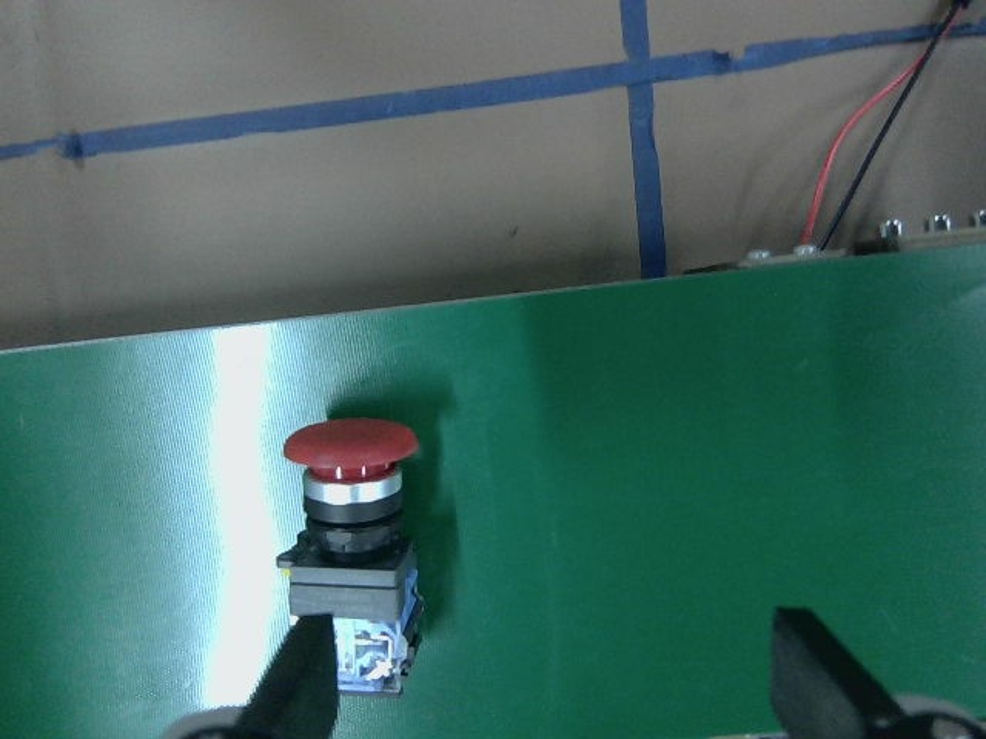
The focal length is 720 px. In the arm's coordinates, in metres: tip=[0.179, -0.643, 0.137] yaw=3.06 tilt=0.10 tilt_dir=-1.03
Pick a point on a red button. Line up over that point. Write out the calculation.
Red button: at (350, 450)
Going straight down, the gripper lands at: (546, 538)
Offset right in the image ≈ -0.057 m
Offset up in the image ≈ 0.033 m
Image right, in the arm's axes = (cos(yaw), sin(yaw)) = (cos(3.06), sin(3.06)) = (-0.997, 0.082)
Image up, in the arm's axes = (-sin(yaw), cos(yaw)) = (-0.082, -0.997)
Move = offset right × image right + offset up × image up = -0.057 × (-0.997, 0.082) + 0.033 × (-0.082, -0.997) = (0.054, -0.038) m
New position = tip + move = (0.179, -0.643) + (0.054, -0.038) = (0.233, -0.681) m
Distance to move = √(0.054² + (-0.038)²) = 0.066 m
Lined up before the move (within 0.02 m)? 0.066 ≥ 0.02, so no
